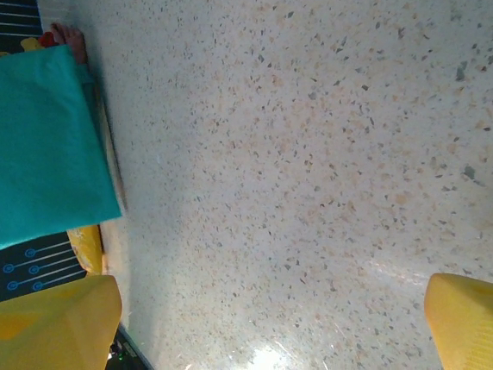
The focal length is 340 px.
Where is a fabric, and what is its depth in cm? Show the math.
Location: (52, 186)
Opposite edges: (15, 55), (55, 232)
Size in pixels = sqrt((55 - 15)^2 + (232 - 55)^2) = 181 px
Actual size: about 19.0 cm
Depth = focal length * actual size / size in pixels = 340 * 19.0 / 181 = 35.7 cm
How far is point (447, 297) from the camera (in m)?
0.083
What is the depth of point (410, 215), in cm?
12.6
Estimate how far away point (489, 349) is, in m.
0.068
